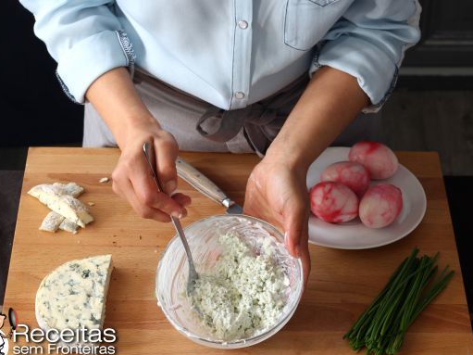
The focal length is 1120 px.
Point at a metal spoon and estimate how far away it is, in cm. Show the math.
Location: (174, 220)
Edges: (146, 142), (194, 286)
Apparent size = √((194 - 146)² + (286 - 142)²) = 152 px
Physical size ≈ 16.6 cm
Distance = focal length × physical size / apparent size = 1120 × 16.6 / 152 = 122.3 cm
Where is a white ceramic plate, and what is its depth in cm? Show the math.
Location: (355, 226)
Edges: (310, 214), (426, 209)
Apparent size = √((426 - 310)² + (214 - 209)²) = 116 px
Physical size ≈ 14.1 cm
Distance = focal length × physical size / apparent size = 1120 × 14.1 / 116 = 136.1 cm
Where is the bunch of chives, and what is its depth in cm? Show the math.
Location: (398, 306)
Edges: (358, 350), (438, 254)
Apparent size = √((438 - 358)² + (350 - 254)²) = 125 px
Physical size ≈ 14.4 cm
Distance = focal length × physical size / apparent size = 1120 × 14.4 / 125 = 129.0 cm
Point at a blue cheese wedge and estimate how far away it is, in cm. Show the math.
Location: (74, 295)
Edges: (41, 327), (111, 260)
Apparent size = √((111 - 41)² + (327 - 260)²) = 97 px
Physical size ≈ 11.2 cm
Distance = focal length × physical size / apparent size = 1120 × 11.2 / 97 = 129.3 cm
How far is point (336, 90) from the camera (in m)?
1.340
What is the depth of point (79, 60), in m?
1.322
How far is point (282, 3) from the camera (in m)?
1.295
